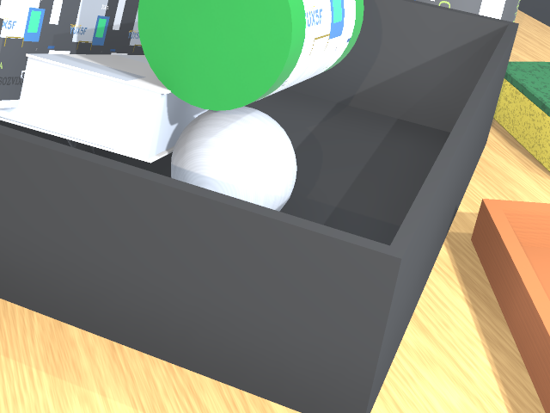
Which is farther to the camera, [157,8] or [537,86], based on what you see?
[537,86]

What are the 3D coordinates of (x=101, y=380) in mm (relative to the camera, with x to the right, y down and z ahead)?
(-62, 62, 289)

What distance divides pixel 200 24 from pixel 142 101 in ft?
0.13

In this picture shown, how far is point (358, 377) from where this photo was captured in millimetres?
268

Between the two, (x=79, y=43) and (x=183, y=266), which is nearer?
(x=183, y=266)

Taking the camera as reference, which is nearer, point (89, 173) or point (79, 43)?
point (89, 173)

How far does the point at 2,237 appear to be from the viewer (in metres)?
0.30

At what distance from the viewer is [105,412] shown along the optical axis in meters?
0.28

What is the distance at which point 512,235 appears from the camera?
358mm

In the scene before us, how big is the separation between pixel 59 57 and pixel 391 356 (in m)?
0.19

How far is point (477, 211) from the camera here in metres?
0.42

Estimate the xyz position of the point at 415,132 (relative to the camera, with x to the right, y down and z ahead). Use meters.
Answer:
(0.084, -0.044, 0.485)

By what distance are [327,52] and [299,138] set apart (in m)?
0.11

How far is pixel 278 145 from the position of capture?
349 millimetres

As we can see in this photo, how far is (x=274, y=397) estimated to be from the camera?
28.8 cm

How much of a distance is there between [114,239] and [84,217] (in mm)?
13

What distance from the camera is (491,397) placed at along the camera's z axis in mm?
303

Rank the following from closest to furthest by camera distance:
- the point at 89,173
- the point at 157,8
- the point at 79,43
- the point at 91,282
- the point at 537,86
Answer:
the point at 89,173
the point at 91,282
the point at 157,8
the point at 79,43
the point at 537,86

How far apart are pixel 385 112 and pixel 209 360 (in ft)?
0.84

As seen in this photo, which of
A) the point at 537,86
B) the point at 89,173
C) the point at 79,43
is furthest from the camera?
the point at 537,86

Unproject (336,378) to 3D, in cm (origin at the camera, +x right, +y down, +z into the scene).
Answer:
(2.1, 5.8, 27.2)

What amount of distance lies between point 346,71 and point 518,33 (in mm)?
247

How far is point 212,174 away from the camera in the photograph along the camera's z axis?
1.114ft
